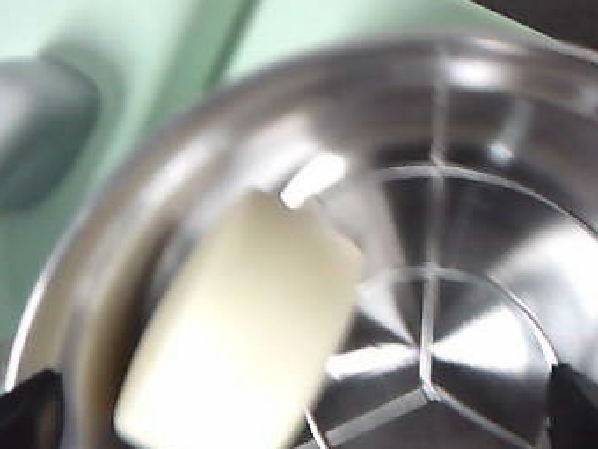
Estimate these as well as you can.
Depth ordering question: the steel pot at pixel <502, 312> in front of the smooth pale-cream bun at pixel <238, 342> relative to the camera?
No.
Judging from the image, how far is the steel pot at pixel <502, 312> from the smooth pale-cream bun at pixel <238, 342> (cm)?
6.7
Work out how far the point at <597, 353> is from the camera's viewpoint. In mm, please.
171
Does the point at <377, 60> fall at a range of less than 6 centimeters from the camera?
No.
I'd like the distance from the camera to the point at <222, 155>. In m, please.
0.149
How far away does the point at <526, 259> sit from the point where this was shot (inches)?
6.9
